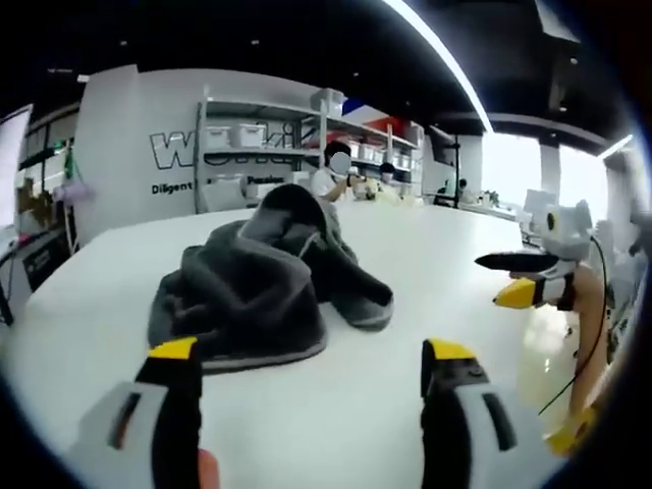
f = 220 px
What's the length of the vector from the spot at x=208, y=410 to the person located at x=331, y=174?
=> Best guess: 1886 millimetres.
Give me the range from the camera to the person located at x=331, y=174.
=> It's roughly 1831 millimetres from the lens.
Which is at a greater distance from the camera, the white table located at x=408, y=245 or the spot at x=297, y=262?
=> I'd go with the white table located at x=408, y=245.
